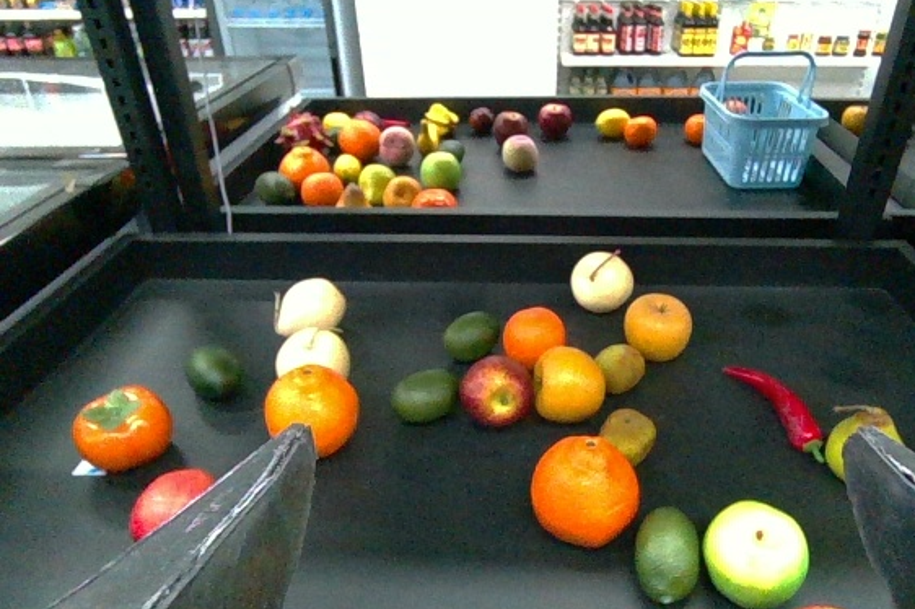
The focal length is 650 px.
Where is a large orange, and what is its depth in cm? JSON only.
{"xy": [583, 487], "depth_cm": 56.9}
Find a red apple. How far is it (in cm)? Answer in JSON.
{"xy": [497, 391], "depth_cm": 71.3}
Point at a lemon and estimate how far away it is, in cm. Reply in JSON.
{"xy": [612, 122], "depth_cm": 172.5}
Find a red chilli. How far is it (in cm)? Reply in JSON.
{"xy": [780, 407], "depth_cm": 74.8}
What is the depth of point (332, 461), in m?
0.696
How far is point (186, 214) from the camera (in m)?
1.043
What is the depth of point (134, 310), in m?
0.963
